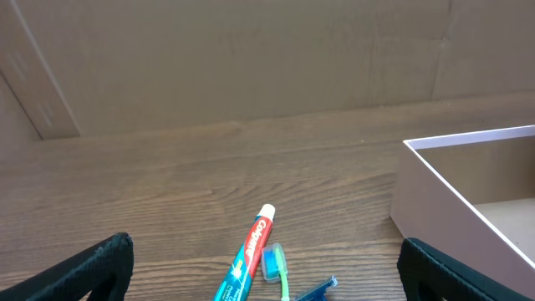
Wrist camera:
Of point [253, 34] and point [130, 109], point [253, 34] is higher.
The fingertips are 16.7 cm off the table.
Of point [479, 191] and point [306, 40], point [306, 40] is higher.
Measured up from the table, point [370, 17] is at 18.4 cm.
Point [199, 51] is 15.7 cm above the table.
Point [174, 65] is 13.5 cm above the table.
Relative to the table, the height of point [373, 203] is 0.0 cm.
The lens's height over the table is 24.4 cm.
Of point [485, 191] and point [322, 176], point [485, 191] is higher.
